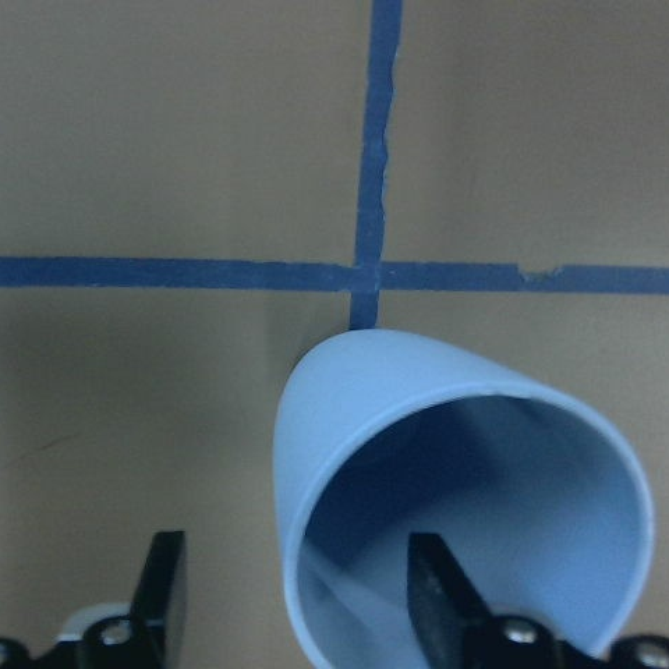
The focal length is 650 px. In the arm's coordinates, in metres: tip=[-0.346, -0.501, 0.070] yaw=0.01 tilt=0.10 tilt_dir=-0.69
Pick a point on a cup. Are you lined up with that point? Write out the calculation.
Cup: at (406, 432)
Spot straight below the gripper: (295, 568)
Offset right in the image ≈ 0.051 m
Offset up in the image ≈ 0.009 m
Image right, in the arm's axes = (cos(yaw), sin(yaw)) = (cos(0.01), sin(0.01)) = (1.000, 0.010)
Image up, in the arm's axes = (-sin(yaw), cos(yaw)) = (-0.010, 1.000)
Move = offset right · image right + offset up · image up = 0.051 · (1.000, 0.010) + 0.009 · (-0.010, 1.000) = (0.051, 0.010) m
Target = tip + move = (-0.346, -0.501) + (0.051, 0.010) = (-0.295, -0.491) m
Distance to move = √(0.051² + 0.010²) = 0.052 m
Lined up (within 0.02 m)? 0.052 ≥ 0.02, so no
